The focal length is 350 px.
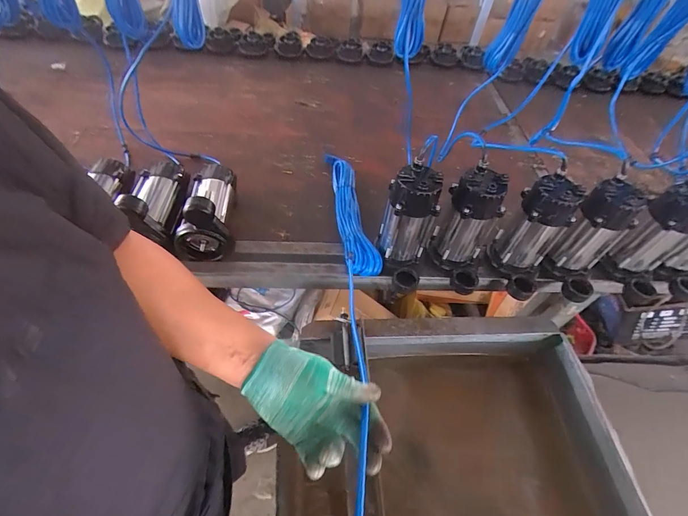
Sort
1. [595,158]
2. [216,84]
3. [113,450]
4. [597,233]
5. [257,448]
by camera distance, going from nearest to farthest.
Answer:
[113,450], [597,233], [595,158], [257,448], [216,84]

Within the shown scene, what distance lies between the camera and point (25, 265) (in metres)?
0.203

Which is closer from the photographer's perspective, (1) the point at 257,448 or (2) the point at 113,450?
(2) the point at 113,450

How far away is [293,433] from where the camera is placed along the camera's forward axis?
1.255ft

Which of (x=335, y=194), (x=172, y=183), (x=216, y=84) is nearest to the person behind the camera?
(x=172, y=183)

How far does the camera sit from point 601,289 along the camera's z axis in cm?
84.0

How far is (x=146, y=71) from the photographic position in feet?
4.577

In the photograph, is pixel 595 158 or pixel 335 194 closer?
pixel 335 194

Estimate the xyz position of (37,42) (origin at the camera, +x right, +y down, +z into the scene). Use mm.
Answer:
(-986, -691, 1115)

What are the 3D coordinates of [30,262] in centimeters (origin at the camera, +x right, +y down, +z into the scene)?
(-18.6, 0.3, 20.6)

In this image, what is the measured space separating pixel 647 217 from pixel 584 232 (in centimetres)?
13.2

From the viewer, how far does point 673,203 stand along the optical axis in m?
0.678

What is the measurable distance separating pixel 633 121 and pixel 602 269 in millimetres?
775

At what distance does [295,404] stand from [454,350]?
0.490 m

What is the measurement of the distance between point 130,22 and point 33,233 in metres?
0.676

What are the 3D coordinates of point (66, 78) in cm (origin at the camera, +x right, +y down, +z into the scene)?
(-87.8, -56.7, 109.8)

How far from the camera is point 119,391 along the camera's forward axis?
258mm

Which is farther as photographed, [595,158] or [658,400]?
[658,400]

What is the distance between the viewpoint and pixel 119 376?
0.258 meters

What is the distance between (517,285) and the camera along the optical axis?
745mm

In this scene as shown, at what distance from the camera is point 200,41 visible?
2.166 feet

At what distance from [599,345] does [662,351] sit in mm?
289

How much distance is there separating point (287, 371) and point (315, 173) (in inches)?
27.68
